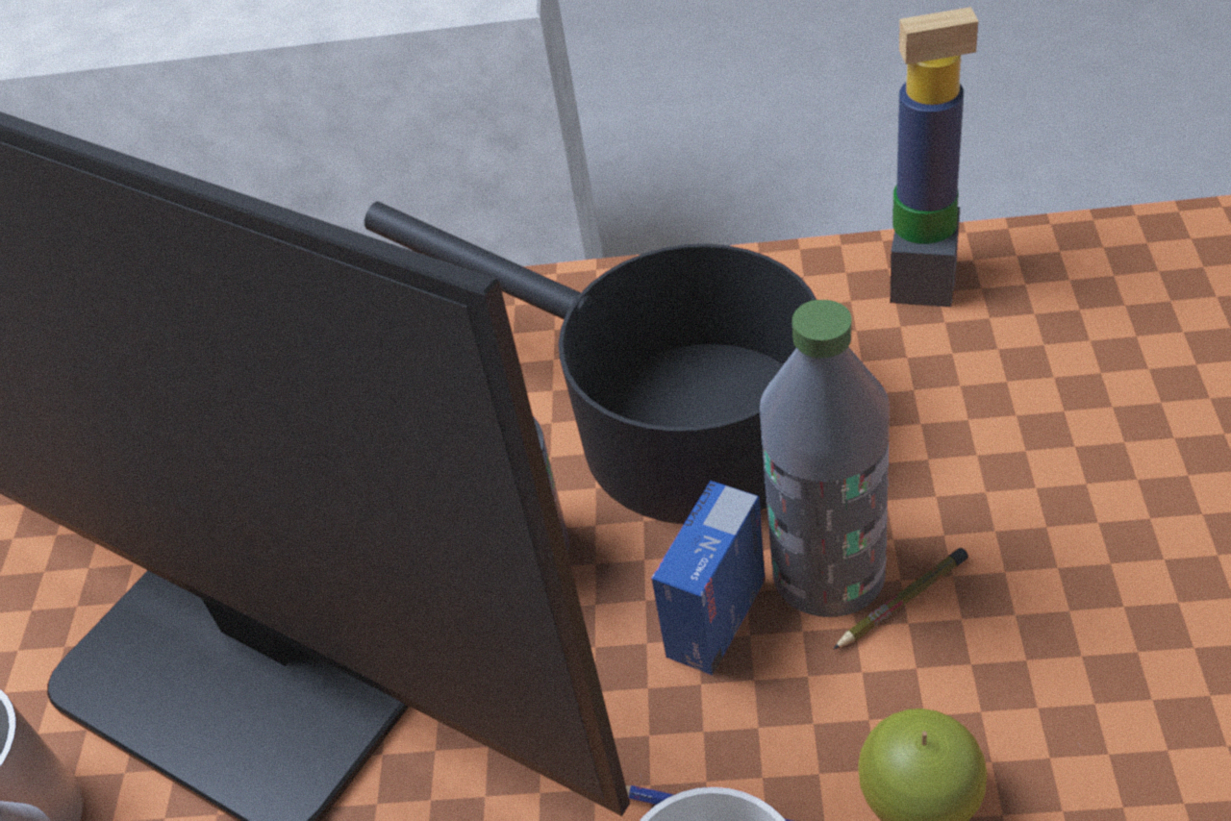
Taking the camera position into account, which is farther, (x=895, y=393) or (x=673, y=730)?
(x=895, y=393)

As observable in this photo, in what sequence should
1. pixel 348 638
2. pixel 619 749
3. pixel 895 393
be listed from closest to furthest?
1. pixel 348 638
2. pixel 619 749
3. pixel 895 393

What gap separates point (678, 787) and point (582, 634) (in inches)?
9.30

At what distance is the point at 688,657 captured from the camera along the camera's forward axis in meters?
0.833

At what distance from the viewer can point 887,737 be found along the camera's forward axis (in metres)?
0.732

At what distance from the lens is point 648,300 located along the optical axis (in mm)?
982

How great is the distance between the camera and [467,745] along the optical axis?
82.5 cm

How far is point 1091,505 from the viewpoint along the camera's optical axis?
885 mm

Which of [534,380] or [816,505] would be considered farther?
[534,380]

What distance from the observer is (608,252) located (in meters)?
2.526

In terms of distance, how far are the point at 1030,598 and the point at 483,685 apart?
354 millimetres

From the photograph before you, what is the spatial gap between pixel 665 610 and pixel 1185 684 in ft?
0.969

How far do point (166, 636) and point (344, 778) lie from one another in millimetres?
168

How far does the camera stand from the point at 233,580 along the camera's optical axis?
0.773 m

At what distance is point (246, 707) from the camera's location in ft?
2.790

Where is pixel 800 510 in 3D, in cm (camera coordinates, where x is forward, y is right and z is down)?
(78.5, 10.3, 5.6)

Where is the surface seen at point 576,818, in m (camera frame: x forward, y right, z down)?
(0.785, -0.022, 0.227)
